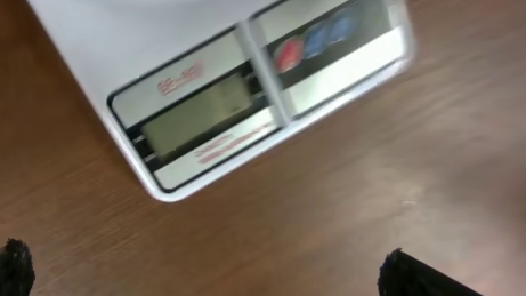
Input: Gripper aimed at the scale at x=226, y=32, within 2.1 cm? Yes or no?
Output: no
Input: How far in the gripper's pointing direction does the scale lie beyond the fingertips?
Output: About 9.9 cm.
